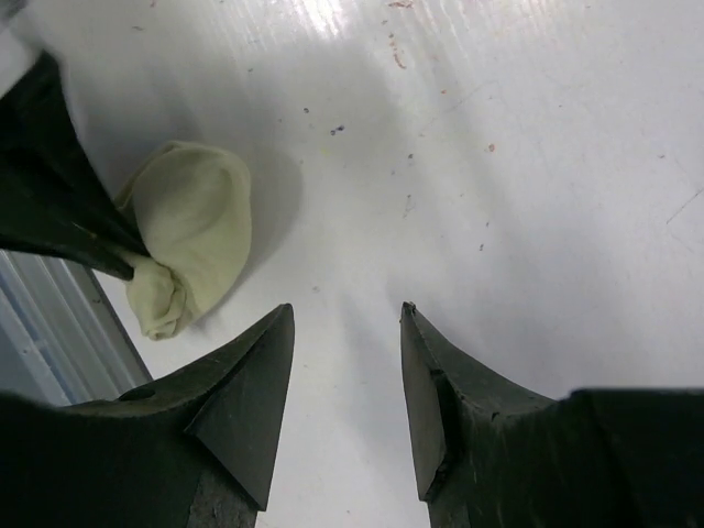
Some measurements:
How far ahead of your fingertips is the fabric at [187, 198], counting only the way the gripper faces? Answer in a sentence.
The approach depth from the fingertips to the fabric is about 0.054 m.
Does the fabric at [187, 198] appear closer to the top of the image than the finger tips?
Yes.
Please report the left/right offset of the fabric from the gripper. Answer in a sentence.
Measured sideways from the fingers, the position of the fabric is 0.068 m to the left.
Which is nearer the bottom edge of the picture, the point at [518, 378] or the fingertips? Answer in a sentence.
The point at [518, 378] is closer to the bottom edge than the fingertips.
